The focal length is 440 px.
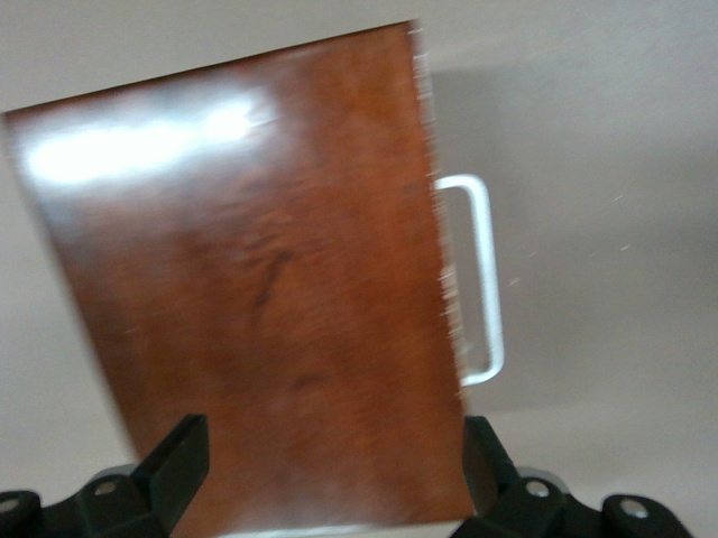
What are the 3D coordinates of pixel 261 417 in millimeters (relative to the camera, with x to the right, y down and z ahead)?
(-72, 103, 310)

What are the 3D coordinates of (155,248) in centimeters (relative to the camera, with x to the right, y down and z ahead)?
(-13.3, -1.6, 27.8)

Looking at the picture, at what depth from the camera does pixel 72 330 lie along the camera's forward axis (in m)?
0.547

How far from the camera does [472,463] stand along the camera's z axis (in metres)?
0.135

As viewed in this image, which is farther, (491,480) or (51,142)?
(51,142)

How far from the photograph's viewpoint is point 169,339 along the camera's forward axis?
0.976 feet

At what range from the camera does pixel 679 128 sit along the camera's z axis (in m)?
0.426

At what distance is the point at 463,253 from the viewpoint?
1.579ft

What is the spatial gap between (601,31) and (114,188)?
0.440 metres

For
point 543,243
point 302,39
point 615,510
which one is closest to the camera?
point 615,510

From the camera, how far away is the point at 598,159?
44.0cm

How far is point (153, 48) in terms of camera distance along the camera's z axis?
437 mm

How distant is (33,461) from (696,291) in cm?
88.5

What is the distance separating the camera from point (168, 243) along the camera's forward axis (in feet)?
0.906

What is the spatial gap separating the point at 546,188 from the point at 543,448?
329mm

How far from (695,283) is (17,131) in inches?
24.34

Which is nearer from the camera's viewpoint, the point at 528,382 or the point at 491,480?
the point at 491,480
